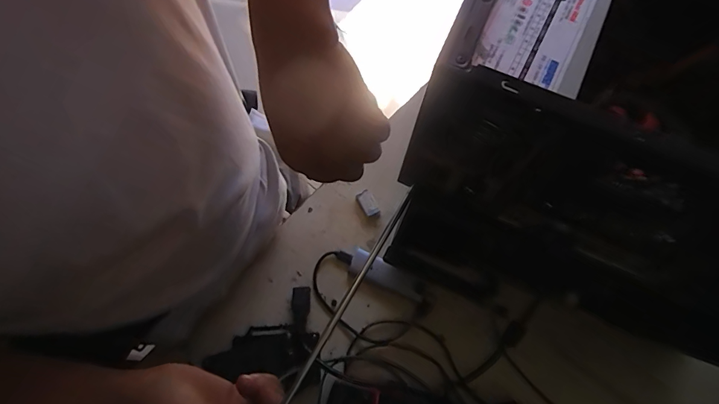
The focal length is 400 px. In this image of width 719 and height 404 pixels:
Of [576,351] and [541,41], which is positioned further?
[576,351]

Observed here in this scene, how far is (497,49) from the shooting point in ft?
0.83

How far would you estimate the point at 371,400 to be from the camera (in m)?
0.44

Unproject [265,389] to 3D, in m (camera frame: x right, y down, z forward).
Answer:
(-0.065, 0.131, 0.279)

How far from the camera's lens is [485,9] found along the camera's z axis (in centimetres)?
24.7

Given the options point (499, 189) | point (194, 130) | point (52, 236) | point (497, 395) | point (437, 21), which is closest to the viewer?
point (52, 236)

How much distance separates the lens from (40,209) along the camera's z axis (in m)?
0.21

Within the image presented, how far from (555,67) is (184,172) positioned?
0.838 feet

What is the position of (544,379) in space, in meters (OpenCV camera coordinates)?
(0.229, 0.220, 0.496)

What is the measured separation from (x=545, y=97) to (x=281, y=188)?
368 millimetres

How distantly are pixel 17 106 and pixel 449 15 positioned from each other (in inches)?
77.02

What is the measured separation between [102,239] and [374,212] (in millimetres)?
357

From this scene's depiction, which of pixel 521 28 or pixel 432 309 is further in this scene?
pixel 432 309

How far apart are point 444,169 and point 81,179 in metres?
0.25

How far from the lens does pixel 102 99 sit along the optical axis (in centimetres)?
21.5

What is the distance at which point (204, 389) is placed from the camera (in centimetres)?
27.6

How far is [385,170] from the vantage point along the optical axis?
0.57 m

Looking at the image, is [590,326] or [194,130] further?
[590,326]

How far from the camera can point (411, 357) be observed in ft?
1.63

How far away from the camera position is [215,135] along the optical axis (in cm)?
30.7

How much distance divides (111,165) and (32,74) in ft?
0.20

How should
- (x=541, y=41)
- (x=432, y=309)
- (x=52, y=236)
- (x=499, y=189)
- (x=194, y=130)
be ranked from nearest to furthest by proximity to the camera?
(x=52, y=236)
(x=541, y=41)
(x=194, y=130)
(x=499, y=189)
(x=432, y=309)

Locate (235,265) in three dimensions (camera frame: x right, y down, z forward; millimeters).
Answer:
(-159, 81, 513)
